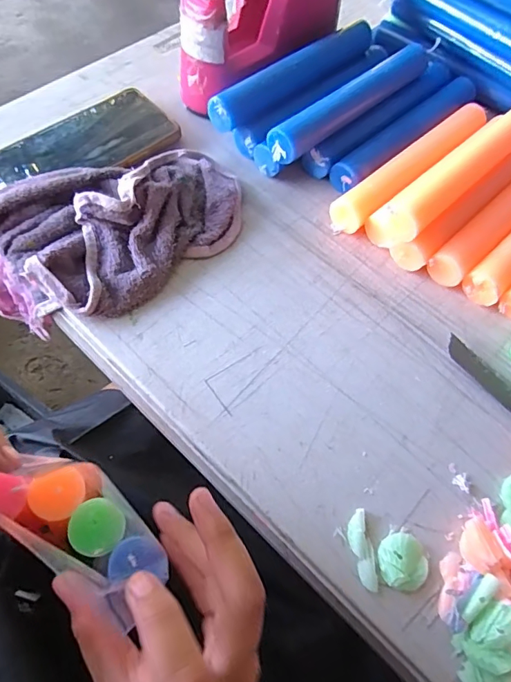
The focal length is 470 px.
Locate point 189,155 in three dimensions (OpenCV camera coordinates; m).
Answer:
(-0.057, -0.160, 0.402)

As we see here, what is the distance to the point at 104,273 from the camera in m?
0.338

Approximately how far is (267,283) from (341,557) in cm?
19.6

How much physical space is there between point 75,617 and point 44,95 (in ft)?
1.476

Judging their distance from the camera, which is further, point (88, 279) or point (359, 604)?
point (88, 279)

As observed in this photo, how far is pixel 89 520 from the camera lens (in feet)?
0.807

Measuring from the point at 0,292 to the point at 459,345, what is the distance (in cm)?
36.6

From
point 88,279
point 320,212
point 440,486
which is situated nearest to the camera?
point 440,486

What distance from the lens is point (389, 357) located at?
0.338m

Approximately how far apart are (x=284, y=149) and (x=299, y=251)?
0.083m

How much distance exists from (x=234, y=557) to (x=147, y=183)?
267 millimetres

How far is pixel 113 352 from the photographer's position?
1.078 ft

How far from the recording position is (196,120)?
44.3cm

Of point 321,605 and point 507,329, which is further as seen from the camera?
point 321,605

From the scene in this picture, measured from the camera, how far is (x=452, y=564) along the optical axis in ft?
0.900

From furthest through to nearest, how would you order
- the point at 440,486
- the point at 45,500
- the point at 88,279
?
the point at 88,279
the point at 440,486
the point at 45,500

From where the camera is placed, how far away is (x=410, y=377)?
332 millimetres

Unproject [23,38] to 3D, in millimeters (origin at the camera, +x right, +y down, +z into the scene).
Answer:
(-837, -1091, 1686)

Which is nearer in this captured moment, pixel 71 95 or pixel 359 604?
pixel 359 604

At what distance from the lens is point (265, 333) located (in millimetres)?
340

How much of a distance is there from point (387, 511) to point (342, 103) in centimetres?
32.4

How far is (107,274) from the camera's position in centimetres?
33.8

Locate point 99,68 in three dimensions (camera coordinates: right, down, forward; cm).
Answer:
(-15.7, -27.5, 47.2)
